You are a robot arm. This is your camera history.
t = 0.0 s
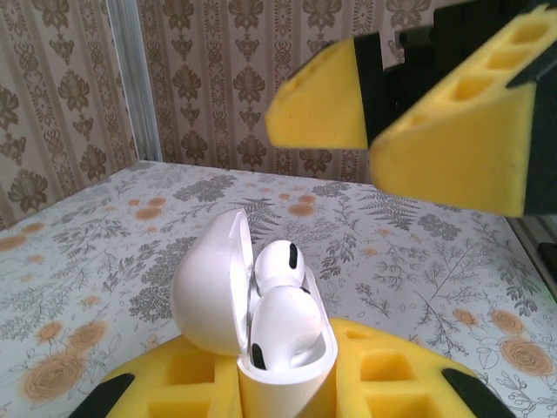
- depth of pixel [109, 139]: 70.5cm
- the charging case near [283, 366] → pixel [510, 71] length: 8.9cm
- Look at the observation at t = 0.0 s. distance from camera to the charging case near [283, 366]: 6.7cm
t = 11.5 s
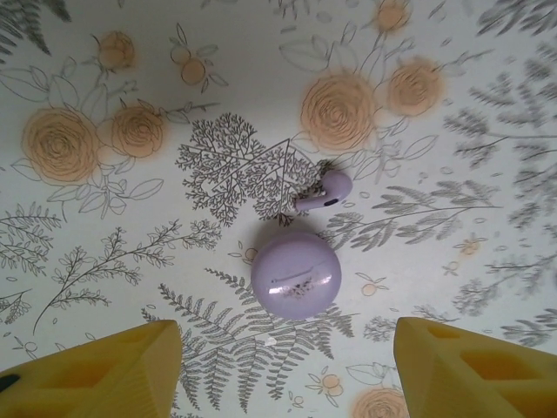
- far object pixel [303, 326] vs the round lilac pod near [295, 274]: pixel [303, 326]
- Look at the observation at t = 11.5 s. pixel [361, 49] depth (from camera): 17.3cm
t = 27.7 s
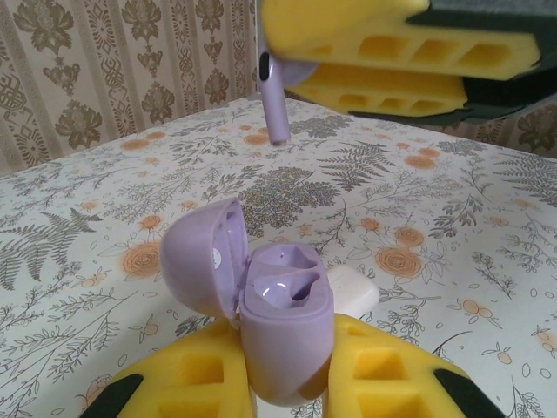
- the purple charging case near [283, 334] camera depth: 6.3cm
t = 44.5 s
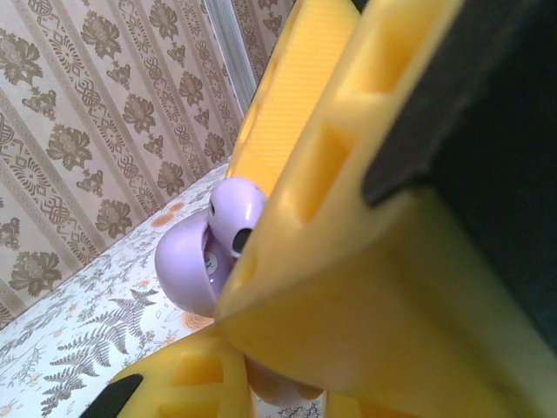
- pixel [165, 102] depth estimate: 66.8cm
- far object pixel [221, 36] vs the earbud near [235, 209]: pixel [221, 36]
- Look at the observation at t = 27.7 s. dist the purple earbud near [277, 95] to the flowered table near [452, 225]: 31.1cm
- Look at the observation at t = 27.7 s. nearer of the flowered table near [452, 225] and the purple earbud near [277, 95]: the purple earbud
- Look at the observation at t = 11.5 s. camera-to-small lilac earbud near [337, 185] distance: 17.6cm
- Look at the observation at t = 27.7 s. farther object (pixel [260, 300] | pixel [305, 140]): pixel [305, 140]
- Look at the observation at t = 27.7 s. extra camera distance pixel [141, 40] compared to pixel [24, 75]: 10.5cm
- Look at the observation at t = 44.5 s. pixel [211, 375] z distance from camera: 7.0cm
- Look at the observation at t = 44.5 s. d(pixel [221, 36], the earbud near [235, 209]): 80.6cm
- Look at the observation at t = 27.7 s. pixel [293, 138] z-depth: 53.2cm
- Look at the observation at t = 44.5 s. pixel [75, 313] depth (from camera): 42.6cm
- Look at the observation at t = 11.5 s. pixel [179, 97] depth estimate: 17.5cm
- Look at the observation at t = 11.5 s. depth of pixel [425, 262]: 20.1cm
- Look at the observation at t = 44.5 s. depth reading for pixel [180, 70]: 69.3cm
